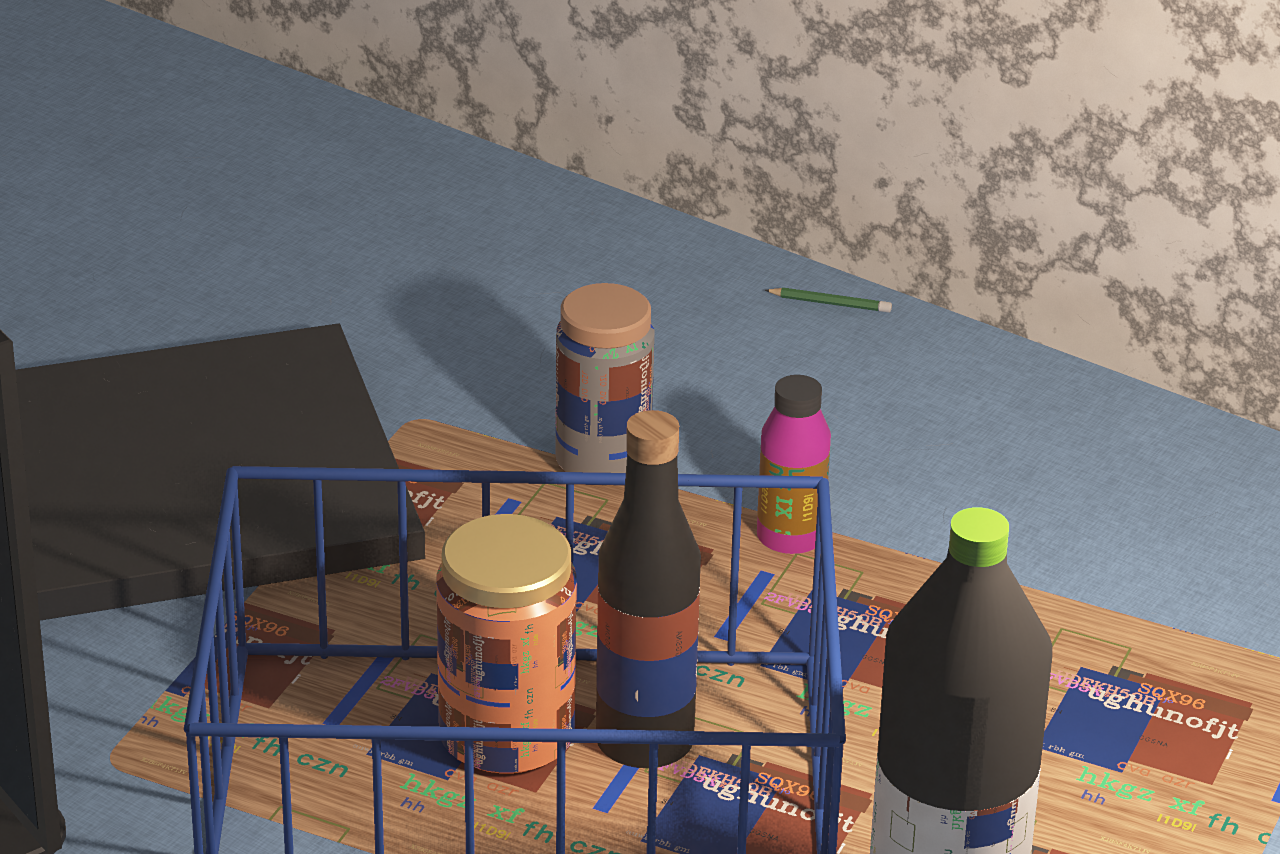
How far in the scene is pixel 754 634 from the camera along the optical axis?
2.28m

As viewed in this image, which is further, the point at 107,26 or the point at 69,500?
the point at 107,26

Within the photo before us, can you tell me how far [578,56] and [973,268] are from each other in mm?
357

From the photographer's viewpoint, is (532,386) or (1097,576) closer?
(1097,576)

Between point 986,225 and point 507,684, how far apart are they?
66.5 centimetres

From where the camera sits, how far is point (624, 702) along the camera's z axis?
2.15m

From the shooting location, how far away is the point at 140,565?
2.29 metres

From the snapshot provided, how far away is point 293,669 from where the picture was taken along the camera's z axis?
7.354 feet

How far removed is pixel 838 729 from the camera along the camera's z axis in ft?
6.49

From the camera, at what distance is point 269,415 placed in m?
2.42

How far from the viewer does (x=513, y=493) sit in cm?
239.8

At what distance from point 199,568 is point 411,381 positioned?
0.28 metres

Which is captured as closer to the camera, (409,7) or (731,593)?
(731,593)

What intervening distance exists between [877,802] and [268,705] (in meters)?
0.44

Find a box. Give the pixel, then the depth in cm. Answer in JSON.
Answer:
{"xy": [171, 452], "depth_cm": 238.8}

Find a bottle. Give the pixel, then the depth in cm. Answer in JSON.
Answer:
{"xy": [792, 454], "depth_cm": 230.4}

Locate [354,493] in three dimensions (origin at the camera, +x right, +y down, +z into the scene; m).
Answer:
(-0.186, 0.043, 2.354)

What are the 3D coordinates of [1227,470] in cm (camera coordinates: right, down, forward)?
(39.6, 2.9, 243.5)

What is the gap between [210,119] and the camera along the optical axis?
2792mm
